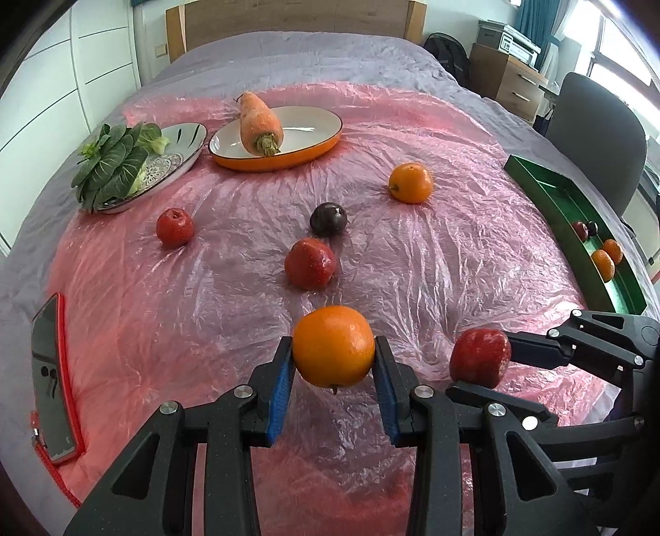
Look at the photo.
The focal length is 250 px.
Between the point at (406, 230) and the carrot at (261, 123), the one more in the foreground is the point at (406, 230).
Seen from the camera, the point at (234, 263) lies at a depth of 0.17 meters.
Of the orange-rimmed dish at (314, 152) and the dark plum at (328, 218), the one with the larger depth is the orange-rimmed dish.
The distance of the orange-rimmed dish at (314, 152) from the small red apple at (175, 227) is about 0.16 meters.
